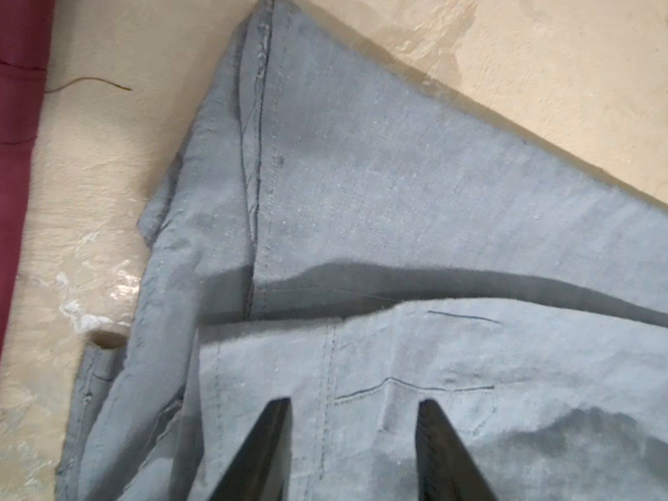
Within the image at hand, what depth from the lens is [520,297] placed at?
7.55 inches

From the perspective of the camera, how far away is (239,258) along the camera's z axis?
0.156 m

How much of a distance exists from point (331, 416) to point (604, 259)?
0.507ft

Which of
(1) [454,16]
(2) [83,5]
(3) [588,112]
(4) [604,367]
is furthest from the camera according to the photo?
(4) [604,367]

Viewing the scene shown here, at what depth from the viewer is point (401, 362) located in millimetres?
186

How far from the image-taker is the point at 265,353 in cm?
15.7

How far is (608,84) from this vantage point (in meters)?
0.169

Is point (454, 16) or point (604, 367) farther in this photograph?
point (604, 367)

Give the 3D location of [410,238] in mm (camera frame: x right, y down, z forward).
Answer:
(34, -6, 172)

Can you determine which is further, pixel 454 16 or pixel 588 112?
pixel 588 112

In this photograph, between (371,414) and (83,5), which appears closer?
(83,5)

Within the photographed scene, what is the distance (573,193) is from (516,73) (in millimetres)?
62

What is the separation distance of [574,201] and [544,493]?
5.96 inches

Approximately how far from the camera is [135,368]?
161mm

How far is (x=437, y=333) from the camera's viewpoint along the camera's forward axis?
185 millimetres

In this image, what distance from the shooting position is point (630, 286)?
0.668ft

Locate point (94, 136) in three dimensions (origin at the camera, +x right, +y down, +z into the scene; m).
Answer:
(-0.086, -0.039, 0.140)

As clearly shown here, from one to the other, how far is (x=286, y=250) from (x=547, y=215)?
0.409 ft

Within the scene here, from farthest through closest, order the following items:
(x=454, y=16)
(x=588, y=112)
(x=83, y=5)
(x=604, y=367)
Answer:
(x=604, y=367)
(x=588, y=112)
(x=454, y=16)
(x=83, y=5)

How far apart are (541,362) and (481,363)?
0.036 metres

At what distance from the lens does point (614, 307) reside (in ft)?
0.675

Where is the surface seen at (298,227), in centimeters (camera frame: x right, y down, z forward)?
(-1.5, -1.0, 16.0)

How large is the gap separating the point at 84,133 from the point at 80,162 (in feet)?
0.033
